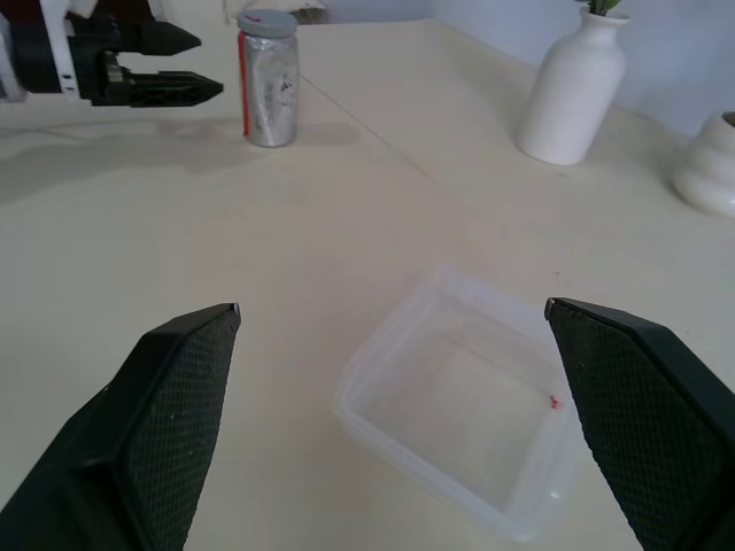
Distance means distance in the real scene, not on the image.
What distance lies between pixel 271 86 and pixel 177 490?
0.390 m

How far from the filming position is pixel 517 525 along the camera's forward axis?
0.657 feet

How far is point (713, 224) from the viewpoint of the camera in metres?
0.430

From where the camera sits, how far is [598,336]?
8.1 centimetres

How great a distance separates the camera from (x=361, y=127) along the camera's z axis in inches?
19.56

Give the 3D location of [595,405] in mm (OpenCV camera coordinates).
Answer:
(42, 25, 82)

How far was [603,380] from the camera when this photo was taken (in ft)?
0.260

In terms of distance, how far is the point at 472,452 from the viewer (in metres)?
0.231

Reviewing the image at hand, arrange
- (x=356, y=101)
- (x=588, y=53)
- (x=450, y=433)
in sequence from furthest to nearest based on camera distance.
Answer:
(x=356, y=101) > (x=588, y=53) > (x=450, y=433)

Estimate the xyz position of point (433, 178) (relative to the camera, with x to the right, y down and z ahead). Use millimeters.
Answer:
(68, -87, 435)

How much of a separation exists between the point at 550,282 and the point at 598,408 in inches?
10.71

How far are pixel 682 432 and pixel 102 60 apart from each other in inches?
15.81

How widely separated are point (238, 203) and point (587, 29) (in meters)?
0.360

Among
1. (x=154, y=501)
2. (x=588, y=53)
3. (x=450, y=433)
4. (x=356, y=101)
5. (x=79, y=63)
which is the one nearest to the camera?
(x=154, y=501)

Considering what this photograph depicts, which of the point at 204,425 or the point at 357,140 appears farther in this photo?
the point at 357,140

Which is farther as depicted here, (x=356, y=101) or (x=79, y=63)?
(x=356, y=101)

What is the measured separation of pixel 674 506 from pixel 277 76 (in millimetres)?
409

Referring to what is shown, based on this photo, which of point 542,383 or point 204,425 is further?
point 542,383

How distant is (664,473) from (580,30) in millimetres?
478

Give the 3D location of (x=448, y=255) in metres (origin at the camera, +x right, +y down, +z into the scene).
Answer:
(0.065, -0.011, 0.346)

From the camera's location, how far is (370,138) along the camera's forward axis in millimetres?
480

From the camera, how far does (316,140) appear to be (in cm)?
46.1

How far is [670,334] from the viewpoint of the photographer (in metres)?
0.073
